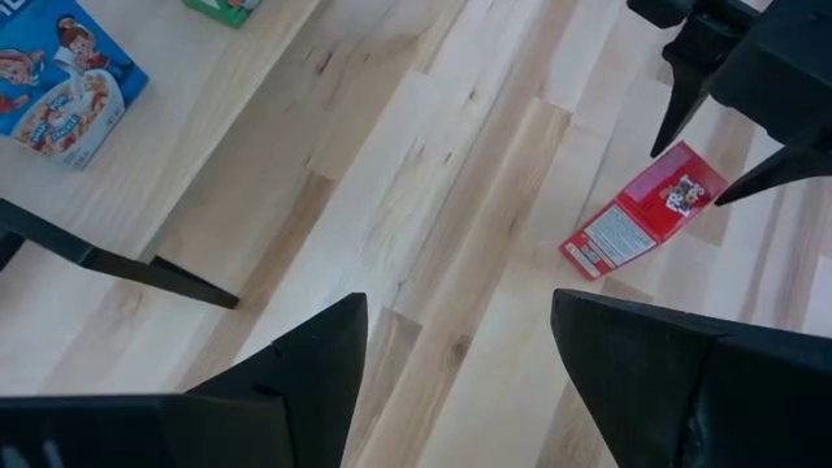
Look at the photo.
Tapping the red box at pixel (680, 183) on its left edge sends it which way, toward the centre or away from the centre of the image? Away from the centre.
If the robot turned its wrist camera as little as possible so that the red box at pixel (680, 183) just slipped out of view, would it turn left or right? Left.
